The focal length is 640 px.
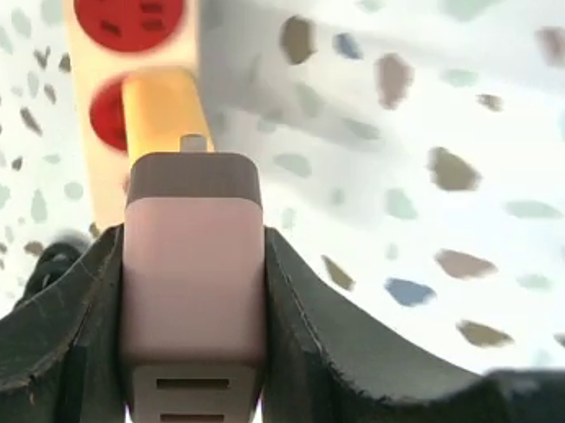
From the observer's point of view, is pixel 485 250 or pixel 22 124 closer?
pixel 485 250

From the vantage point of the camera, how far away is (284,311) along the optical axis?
0.102 m

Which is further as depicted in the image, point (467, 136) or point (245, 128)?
point (245, 128)

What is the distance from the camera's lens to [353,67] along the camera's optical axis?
249 mm

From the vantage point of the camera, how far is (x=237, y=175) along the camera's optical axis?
12.4 cm

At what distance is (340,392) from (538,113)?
0.616 feet

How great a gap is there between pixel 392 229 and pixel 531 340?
0.217 feet

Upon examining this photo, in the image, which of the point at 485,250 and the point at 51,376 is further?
the point at 485,250

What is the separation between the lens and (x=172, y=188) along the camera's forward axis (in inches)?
4.74

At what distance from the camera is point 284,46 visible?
0.257 meters

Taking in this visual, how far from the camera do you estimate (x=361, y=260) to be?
0.280 metres

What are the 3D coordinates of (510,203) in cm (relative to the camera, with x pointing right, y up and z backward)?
(8.2, 0.3, -24.5)

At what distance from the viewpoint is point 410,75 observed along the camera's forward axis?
0.242 m

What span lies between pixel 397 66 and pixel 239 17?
0.223 feet

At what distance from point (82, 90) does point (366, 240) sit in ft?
0.431

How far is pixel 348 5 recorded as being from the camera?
24.1cm

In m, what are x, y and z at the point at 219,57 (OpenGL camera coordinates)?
(-0.027, 0.066, -0.271)

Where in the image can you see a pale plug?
(191, 312)
